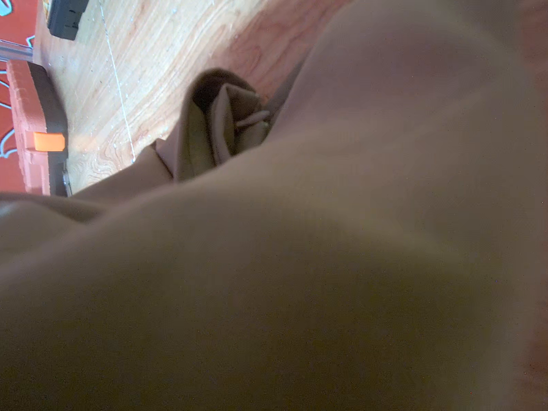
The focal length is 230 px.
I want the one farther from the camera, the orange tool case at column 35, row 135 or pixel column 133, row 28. orange tool case at column 35, row 135
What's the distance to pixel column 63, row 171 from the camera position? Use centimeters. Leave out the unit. 43
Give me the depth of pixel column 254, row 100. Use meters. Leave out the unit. 0.10
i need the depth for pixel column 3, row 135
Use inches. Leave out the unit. 20
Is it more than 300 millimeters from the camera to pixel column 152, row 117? no
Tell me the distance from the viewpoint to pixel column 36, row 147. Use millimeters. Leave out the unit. 357
